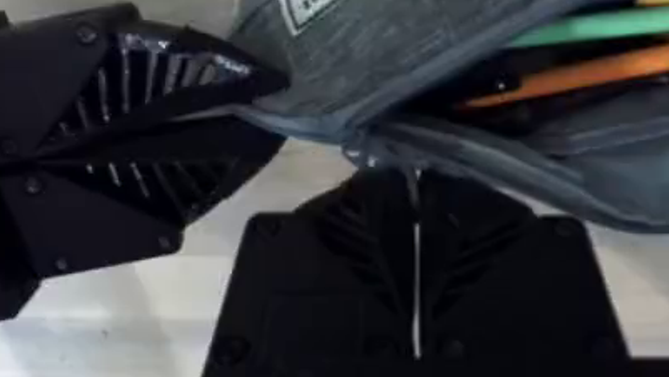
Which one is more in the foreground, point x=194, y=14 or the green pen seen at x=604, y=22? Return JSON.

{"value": "green pen seen at x=604, y=22"}

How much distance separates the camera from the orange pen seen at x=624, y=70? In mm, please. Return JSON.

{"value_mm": 222}

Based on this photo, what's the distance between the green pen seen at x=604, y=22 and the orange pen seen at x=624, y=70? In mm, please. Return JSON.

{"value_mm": 21}

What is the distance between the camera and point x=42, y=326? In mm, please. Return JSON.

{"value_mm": 411}

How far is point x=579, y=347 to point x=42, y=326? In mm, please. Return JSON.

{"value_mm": 380}

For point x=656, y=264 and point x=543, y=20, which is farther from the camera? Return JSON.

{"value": "point x=656, y=264"}

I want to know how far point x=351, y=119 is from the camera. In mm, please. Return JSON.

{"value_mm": 216}

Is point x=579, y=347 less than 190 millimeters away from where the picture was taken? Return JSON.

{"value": true}

